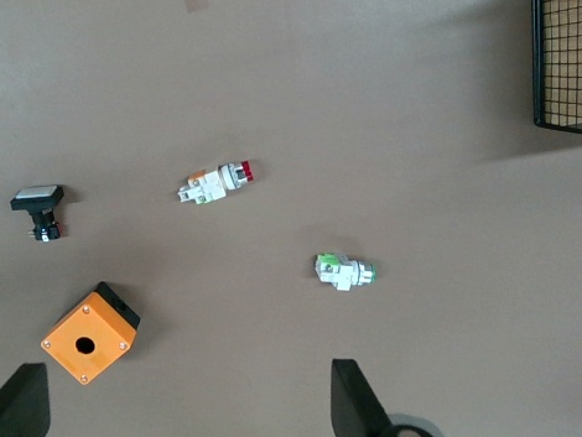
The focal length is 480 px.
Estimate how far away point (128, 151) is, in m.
0.545
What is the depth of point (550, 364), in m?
0.601
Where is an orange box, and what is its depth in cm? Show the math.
Position in the image: (89, 336)
Endpoints: (64, 367), (124, 303)
Apparent size = sqrt((124 - 64)**2 + (367 - 303)**2) = 88 px
Real size ~ 9.7 cm
Distance = focal length * real size / apparent size = 480 * 9.7 / 88 = 52.9 cm
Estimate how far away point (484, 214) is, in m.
0.554
